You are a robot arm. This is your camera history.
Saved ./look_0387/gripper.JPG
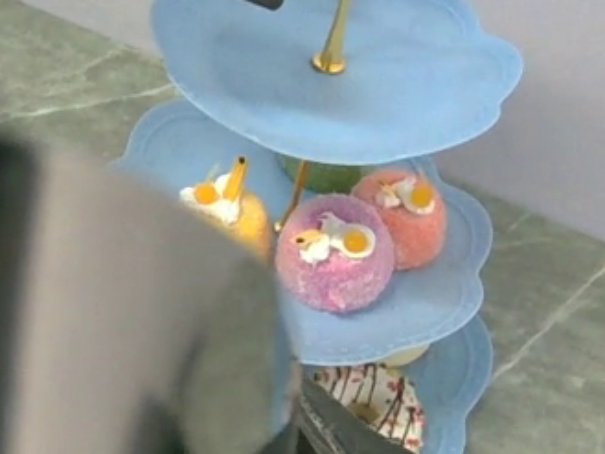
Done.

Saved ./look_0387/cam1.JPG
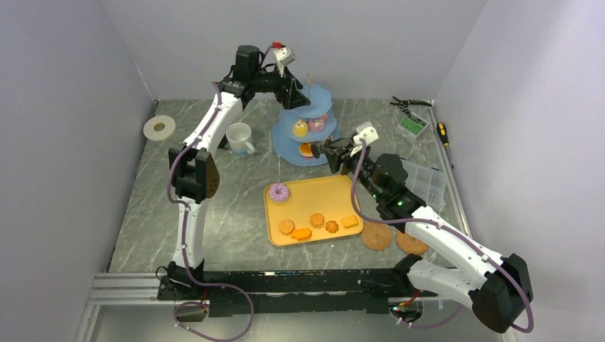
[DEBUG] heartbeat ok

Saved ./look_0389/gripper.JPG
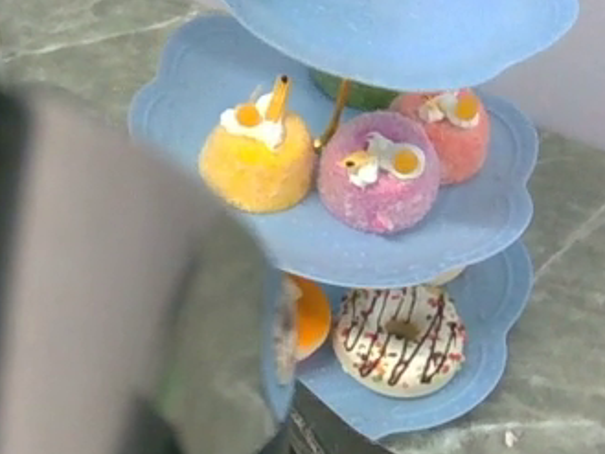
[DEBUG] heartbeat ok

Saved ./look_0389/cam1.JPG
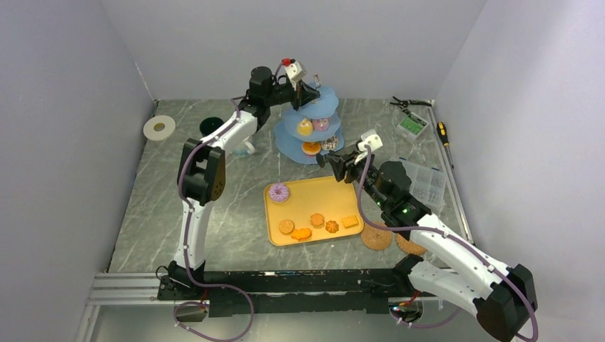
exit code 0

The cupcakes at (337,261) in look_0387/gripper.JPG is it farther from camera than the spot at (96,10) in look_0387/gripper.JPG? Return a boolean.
false
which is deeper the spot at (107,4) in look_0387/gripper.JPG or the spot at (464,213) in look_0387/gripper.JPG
That's the spot at (107,4) in look_0387/gripper.JPG.
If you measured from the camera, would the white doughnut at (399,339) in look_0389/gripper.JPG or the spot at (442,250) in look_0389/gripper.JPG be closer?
Going with the spot at (442,250) in look_0389/gripper.JPG.
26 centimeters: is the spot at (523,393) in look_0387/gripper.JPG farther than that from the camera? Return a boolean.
true
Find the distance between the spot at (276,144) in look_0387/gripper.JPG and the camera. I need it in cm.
30.5 centimeters.
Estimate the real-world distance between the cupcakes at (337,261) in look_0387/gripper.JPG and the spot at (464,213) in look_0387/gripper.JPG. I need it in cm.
That's roughly 10.5 centimeters.
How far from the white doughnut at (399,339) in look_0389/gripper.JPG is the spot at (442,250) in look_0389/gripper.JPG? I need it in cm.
Straight line: 8.0 centimeters.
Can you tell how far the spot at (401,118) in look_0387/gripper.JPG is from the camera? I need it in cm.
Around 33.3 centimeters.
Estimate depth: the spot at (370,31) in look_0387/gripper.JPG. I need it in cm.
It's 38.5 centimeters away.
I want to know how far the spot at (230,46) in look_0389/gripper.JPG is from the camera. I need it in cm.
Around 43.7 centimeters.
